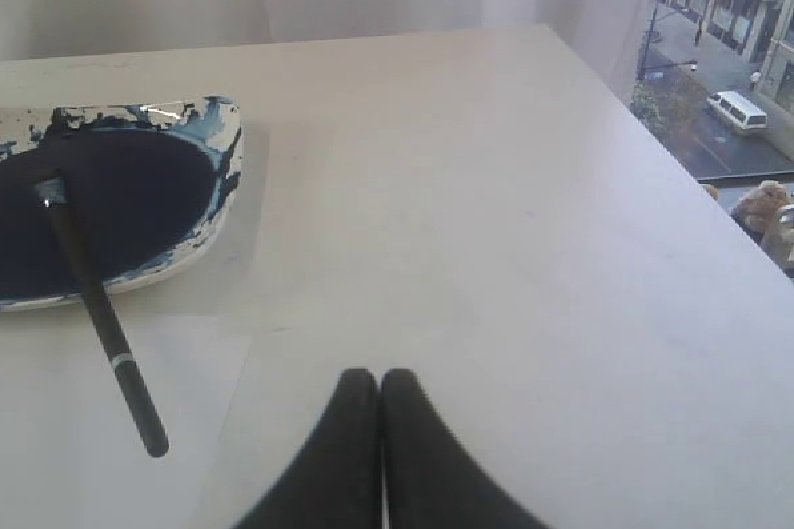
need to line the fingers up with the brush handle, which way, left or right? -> left
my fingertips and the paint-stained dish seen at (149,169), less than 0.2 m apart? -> no
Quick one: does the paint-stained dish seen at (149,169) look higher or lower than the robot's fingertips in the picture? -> higher
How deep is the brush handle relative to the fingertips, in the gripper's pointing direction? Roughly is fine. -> ~0.28 m
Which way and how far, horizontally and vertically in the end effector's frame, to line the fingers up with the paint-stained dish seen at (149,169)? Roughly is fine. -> left by 0.15 m / down by 0.04 m
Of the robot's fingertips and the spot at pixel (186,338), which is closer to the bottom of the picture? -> the robot's fingertips
